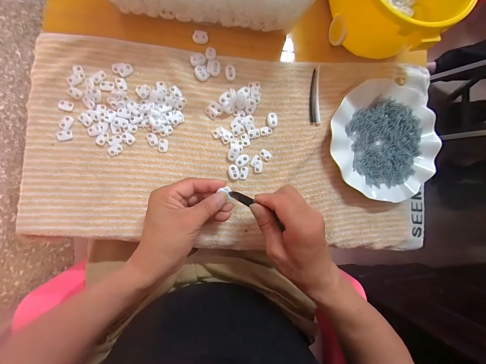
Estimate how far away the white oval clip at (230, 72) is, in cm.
33.2
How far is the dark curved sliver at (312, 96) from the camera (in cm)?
35.3
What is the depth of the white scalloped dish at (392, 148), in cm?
35.6
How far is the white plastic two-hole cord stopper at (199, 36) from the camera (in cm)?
33.2
